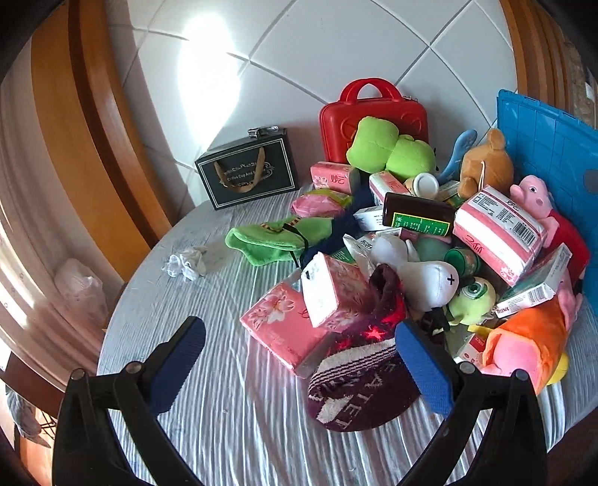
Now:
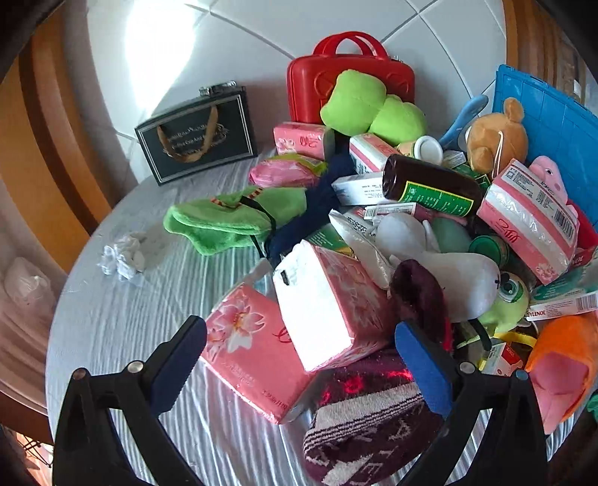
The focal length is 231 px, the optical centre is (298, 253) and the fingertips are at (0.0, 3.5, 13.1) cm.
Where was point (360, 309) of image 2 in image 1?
[347, 291]
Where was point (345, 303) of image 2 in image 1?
[337, 286]
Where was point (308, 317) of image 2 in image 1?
[317, 295]
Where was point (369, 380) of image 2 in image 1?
[354, 339]
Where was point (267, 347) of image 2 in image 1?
[293, 320]
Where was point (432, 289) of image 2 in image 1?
[393, 281]
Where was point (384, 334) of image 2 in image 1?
[364, 309]
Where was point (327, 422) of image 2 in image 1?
[324, 367]
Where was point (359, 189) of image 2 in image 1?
[372, 218]
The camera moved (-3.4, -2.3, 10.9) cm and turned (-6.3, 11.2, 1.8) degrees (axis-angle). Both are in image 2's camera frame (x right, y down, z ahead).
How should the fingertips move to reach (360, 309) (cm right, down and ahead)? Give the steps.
In image 1: (347, 291)
Lens distortion: small
Without the rotation = (347, 291) rotated by (6.3, -11.2, -1.8) degrees = (302, 264)
Shift in x = 302 - 360 = -58 px
Pixels from centre = 302 - 298 = 4 px
Depth = (focal length · move right - pixels from centre · move ahead) / shift = (231 · (-3.4) - 4 · 10.9) / (-58) = (-785.4 - 43.6) / (-58) = -829 / (-58) = 14.3 cm
Right of the camera ≈ 4.0 cm
Down from the camera ≈ 3.6 cm
Offset = (right, down, depth) - fingertips = (4.0, 3.6, 14.3) - (0.0, 3.5, 13.1) = (4.0, 0.1, 1.2) cm
Would the fingertips close on that exact spot? maybe
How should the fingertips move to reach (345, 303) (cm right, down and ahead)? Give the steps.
In image 1: (337, 286)
Lens distortion: small
Without the rotation = (337, 286) rotated by (6.3, -11.2, -1.8) degrees = (292, 260)
Shift in x = 292 - 345 = -53 px
Pixels from centre = 292 - 298 = -6 px
Depth = (focal length · move right - pixels from centre · move ahead) / shift = (231 · (-3.4) - (-6) · 10.9) / (-53) = (-785.4 - (-65.4)) / (-53) = -720 / (-53) = 13.6 cm
Right of the camera ≈ 2.9 cm
Down from the camera ≈ 3.1 cm
Offset = (right, down, depth) - fingertips = (2.9, 3.1, 13.6) - (0.0, 3.5, 13.1) = (2.9, -0.4, 0.5) cm
Would the fingertips close on that exact spot? maybe
